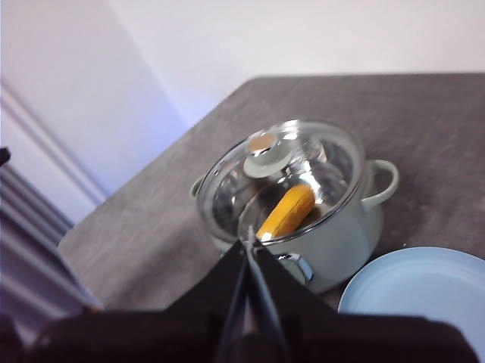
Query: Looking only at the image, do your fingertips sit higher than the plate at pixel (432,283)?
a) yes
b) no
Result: a
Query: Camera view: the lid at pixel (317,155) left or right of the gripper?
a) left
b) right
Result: b
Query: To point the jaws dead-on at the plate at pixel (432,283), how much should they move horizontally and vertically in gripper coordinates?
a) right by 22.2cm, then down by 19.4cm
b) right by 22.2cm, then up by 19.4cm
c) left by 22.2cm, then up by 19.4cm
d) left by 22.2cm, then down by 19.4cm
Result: a
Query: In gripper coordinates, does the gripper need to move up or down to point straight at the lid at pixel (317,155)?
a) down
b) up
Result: a
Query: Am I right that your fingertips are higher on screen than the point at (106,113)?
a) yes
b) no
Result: b
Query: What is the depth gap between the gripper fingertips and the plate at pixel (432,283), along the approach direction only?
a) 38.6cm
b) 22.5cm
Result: b
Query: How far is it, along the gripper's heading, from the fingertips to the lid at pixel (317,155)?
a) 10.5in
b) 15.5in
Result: b
